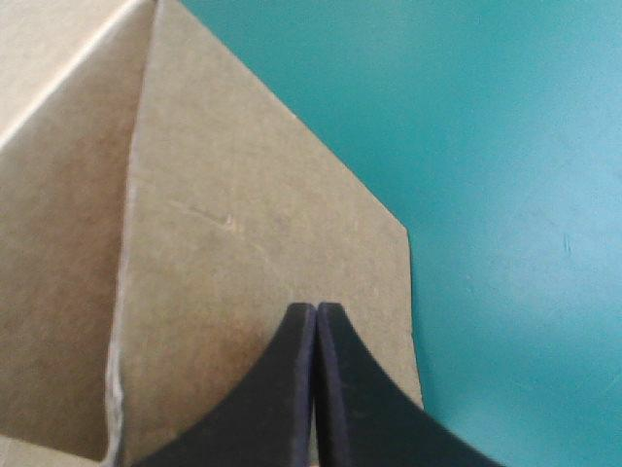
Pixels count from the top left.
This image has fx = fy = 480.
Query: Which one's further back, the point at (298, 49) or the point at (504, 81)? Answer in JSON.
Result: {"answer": "point at (298, 49)"}
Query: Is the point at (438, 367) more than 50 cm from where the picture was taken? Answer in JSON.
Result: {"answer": false}
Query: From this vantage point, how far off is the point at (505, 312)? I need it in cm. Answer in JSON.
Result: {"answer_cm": 22.7}
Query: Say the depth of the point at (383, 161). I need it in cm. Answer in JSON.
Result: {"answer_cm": 27.4}
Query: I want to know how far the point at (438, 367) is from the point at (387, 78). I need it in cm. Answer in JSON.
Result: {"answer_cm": 16.3}
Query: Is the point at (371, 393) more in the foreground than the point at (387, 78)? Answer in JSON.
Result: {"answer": true}
